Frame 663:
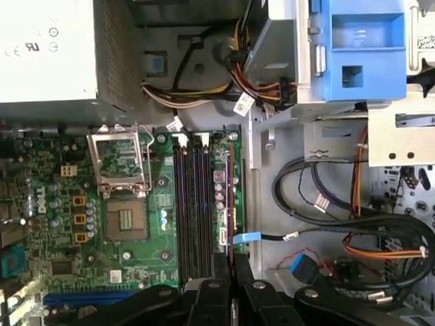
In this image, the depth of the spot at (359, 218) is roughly two hundred eighty-six millimetres.
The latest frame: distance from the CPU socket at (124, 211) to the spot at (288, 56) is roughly two hundred six millimetres
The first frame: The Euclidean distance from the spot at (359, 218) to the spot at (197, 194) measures one hundred fifty-five millimetres.
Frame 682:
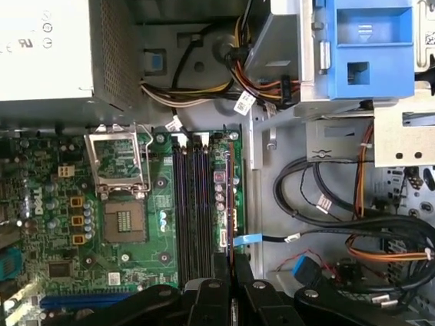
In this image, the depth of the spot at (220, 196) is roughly two hundred eighty-seven millimetres.
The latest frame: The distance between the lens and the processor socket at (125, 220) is two hundred ninety-three millimetres.
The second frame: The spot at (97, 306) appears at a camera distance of two hundred ninety-one millimetres.
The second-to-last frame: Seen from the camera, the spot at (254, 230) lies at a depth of three hundred twenty-one millimetres.
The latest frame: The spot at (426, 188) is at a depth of two hundred sixty-one millimetres.
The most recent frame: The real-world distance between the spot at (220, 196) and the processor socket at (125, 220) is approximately ninety-six millimetres.
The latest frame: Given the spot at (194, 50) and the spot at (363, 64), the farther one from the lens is the spot at (194, 50).
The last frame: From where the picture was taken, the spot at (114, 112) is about two hundred ten millimetres away.
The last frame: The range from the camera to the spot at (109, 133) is two hundred sixty-five millimetres.
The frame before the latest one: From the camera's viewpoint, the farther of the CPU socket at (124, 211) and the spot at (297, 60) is the CPU socket at (124, 211).
